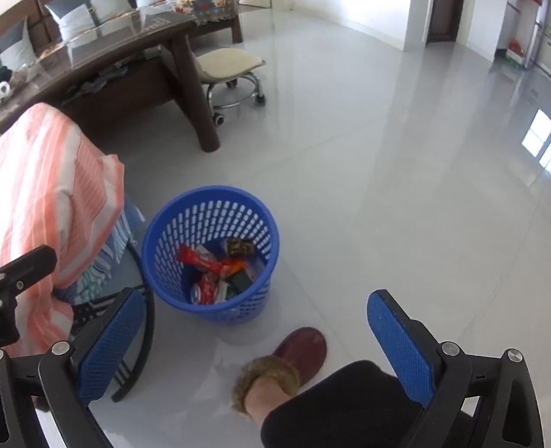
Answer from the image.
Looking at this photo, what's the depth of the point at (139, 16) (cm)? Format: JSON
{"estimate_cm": 71.8}
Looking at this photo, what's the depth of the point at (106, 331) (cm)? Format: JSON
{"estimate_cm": 7.4}
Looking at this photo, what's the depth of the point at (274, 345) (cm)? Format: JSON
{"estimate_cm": 59.1}
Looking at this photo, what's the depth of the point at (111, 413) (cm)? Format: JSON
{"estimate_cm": 46.8}
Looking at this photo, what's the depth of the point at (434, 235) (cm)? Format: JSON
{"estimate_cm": 73.2}
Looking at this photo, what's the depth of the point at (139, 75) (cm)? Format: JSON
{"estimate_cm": 81.4}
